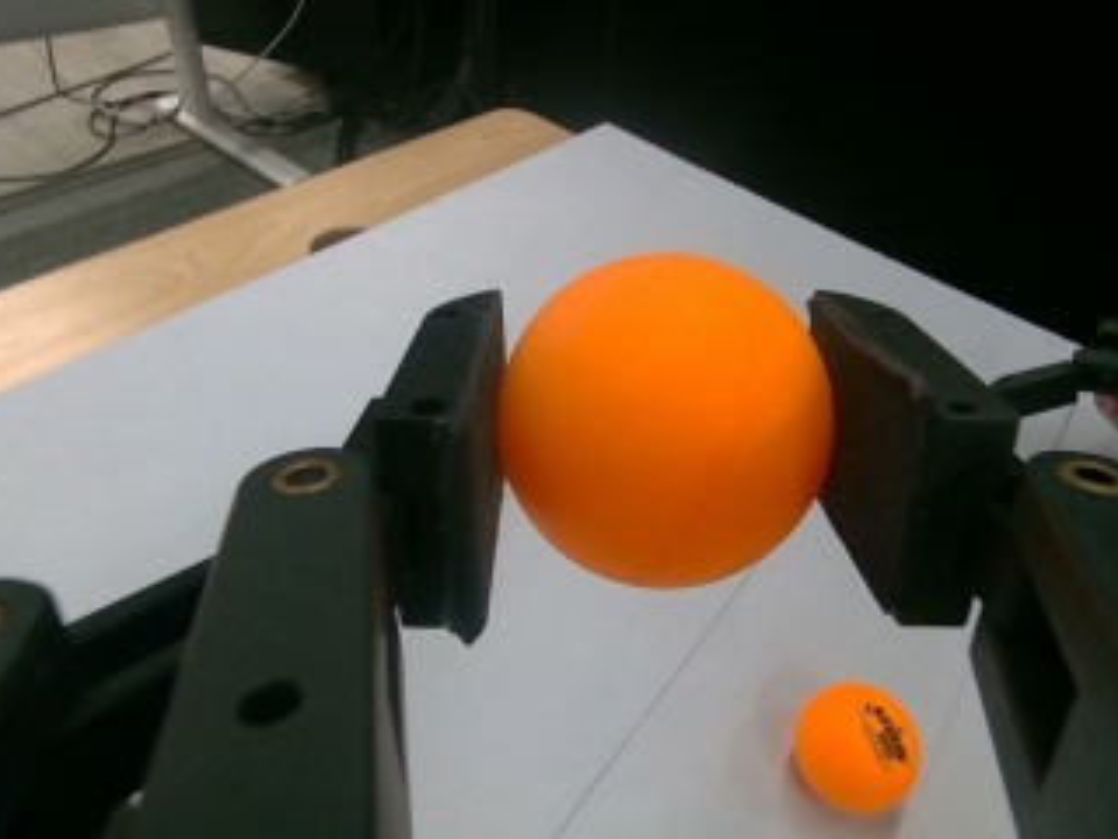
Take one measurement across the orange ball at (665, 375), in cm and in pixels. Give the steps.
Physical size: about 4.5 cm
Edge pixels: (665, 256), (665, 585)
Size in the image = 585 - 256 = 329 px
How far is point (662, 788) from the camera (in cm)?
25.2
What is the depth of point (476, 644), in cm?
27.8
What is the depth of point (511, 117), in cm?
66.2
